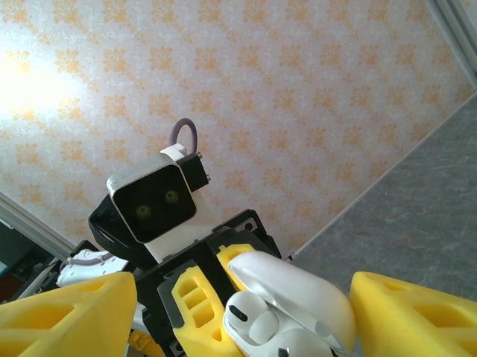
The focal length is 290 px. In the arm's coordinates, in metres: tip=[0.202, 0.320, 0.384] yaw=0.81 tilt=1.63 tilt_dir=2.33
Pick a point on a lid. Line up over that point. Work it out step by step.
Lid: pixel (303, 295)
Going straight down, the gripper lands at: (289, 327)
Gap right in the picture ~ 0.013 m
Gap up in the picture ~ -0.002 m
Picture right, in the arm's axes = (cos(yaw), sin(yaw)) = (cos(0.81), sin(0.81)) = (0.689, 0.724)
Picture up, in the arm's axes = (-sin(yaw), cos(yaw)) = (-0.724, 0.689)
Move = gap right * picture right + gap up * picture up = 0.013 * (0.689, 0.724) + (-0.002) * (-0.724, 0.689) = (0.010, 0.008) m
New position = tip + move = (0.202, 0.320) + (0.010, 0.008) = (0.212, 0.328) m
Length of the move = sqrt(0.010**2 + 0.008**2) = 0.013 m
Already lined up (within 0.02 m)? 0.013 < 0.02, so yes
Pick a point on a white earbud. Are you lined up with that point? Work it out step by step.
White earbud: pixel (249, 315)
Going straight down, the gripper lands at: (289, 327)
Gap right in the picture ~ -0.013 m
Gap up in the picture ~ 0.010 m
Picture right, in the arm's axes = (cos(yaw), sin(yaw)) = (cos(0.81), sin(0.81)) = (0.689, 0.724)
Picture up, in the arm's axes = (-sin(yaw), cos(yaw)) = (-0.724, 0.689)
Move = gap right * picture right + gap up * picture up = -0.013 * (0.689, 0.724) + 0.010 * (-0.724, 0.689) = (-0.016, -0.003) m
New position = tip + move = (0.202, 0.320) + (-0.016, -0.003) = (0.186, 0.317) m
Length of the move = sqrt((-0.016)**2 + (-0.003)**2) = 0.016 m
Lined up (within 0.02 m)? 0.016 < 0.02, so yes
